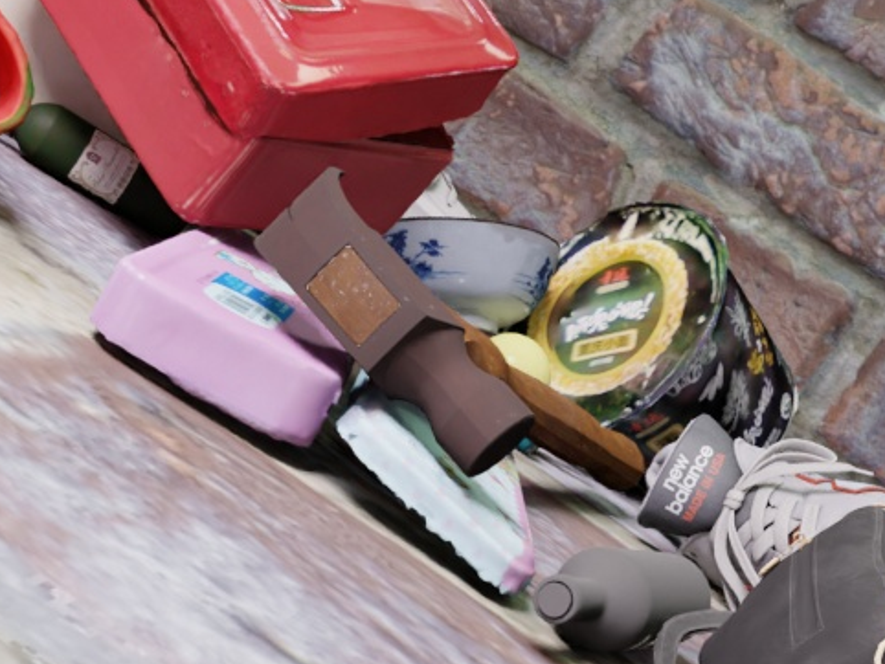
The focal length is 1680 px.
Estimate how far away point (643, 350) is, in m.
0.809
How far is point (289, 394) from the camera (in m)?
0.545
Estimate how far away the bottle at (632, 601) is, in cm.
49.2
